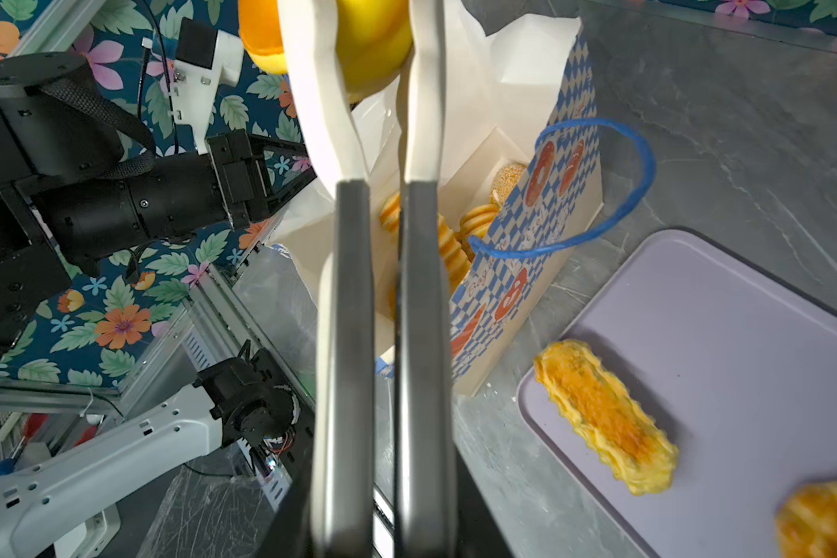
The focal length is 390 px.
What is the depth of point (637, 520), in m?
0.377
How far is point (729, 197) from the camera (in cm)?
43.9
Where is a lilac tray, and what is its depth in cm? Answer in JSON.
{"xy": [780, 398], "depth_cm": 36.4}
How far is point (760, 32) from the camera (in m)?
0.494
